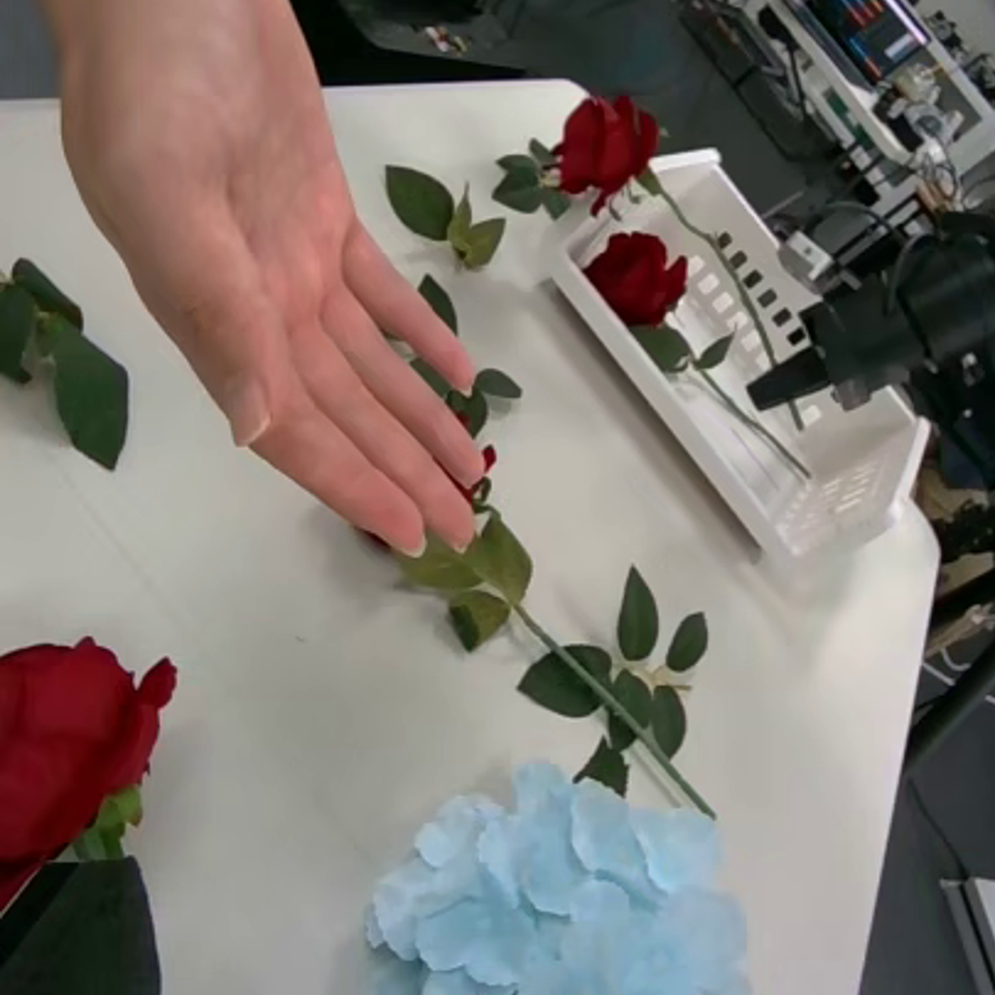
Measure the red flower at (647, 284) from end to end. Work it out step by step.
True span ≈ 7.6 cm
Endpoints: (605, 249), (673, 306)
Span in the image = √((673 − 605)² + (306 − 249)²) = 89 px
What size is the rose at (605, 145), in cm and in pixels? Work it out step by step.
True span ≈ 7.9 cm
Endpoints: (572, 193), (633, 106)
Span in the image = √((633 − 572)² + (193 − 106)²) = 106 px
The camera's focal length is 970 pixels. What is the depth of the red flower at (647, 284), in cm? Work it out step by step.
Distance = focal length × true span ÷ span in the image = 970 × 7.6 ÷ 89 = 82.8 cm
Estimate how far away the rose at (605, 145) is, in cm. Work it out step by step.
Distance = focal length × true span ÷ span in the image = 970 × 7.9 ÷ 106 = 72.3 cm
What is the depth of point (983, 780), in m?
2.62
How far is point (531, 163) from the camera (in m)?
0.95
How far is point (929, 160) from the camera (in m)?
3.15
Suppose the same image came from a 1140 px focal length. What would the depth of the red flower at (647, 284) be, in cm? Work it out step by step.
Distance = focal length × true span ÷ span in the image = 1140 × 7.6 ÷ 89 = 97.3 cm
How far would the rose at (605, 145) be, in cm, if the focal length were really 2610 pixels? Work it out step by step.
Distance = focal length × true span ÷ span in the image = 2610 × 7.9 ÷ 106 = 194.5 cm
